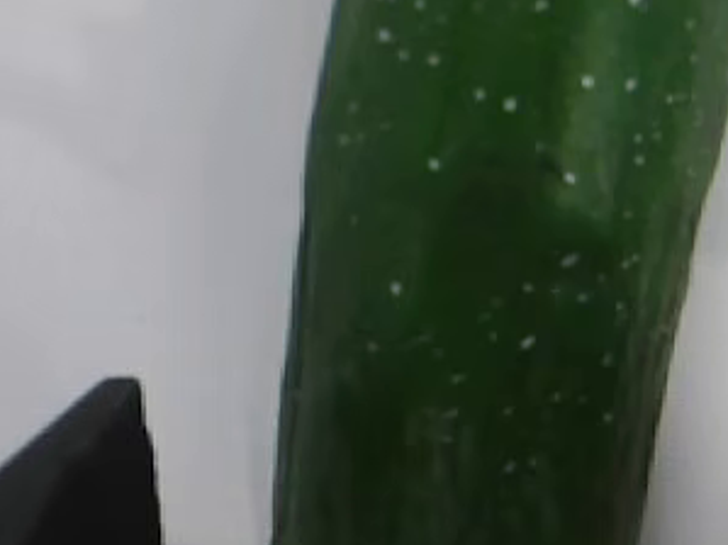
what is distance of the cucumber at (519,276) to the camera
4.7 in
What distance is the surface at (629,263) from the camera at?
4.7 in
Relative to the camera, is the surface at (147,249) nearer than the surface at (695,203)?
no
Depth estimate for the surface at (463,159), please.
4.6 in
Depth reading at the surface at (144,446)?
4.6 in
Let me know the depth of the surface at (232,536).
7.2 in
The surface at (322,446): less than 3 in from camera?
no
